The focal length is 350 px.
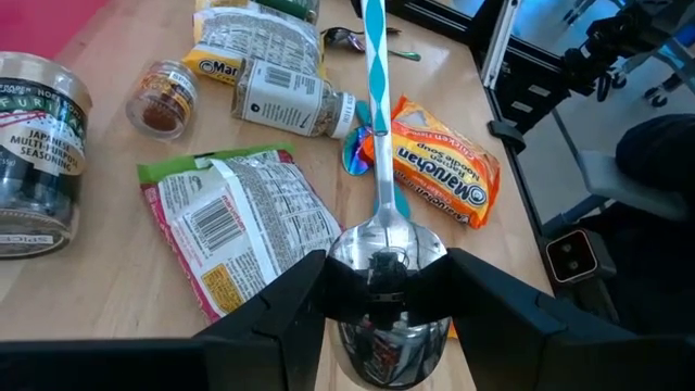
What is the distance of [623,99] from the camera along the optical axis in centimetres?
333.2

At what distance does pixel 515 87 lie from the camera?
66.7 centimetres

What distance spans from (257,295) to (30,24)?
299 millimetres

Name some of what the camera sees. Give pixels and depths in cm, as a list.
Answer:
- spice bottle (289,103): 30.6 cm
- spoon (382,244): 9.6 cm

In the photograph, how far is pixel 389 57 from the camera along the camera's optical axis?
1.601 feet

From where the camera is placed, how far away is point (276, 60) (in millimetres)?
334

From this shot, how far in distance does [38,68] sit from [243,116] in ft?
0.464

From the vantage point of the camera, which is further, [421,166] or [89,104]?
[421,166]

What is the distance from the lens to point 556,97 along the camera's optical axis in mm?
680

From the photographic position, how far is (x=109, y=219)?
23.1cm

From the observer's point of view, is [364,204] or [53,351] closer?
[53,351]

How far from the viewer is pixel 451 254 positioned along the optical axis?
100 millimetres

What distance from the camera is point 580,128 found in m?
2.614

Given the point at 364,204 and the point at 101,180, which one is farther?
the point at 364,204

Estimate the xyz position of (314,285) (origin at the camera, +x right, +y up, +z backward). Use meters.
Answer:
(-0.008, -0.020, -0.082)

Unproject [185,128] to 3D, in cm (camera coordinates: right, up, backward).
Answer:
(-13.9, 5.9, -29.4)

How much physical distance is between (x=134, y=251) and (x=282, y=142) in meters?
0.151

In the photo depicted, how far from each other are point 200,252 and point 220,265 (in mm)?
15
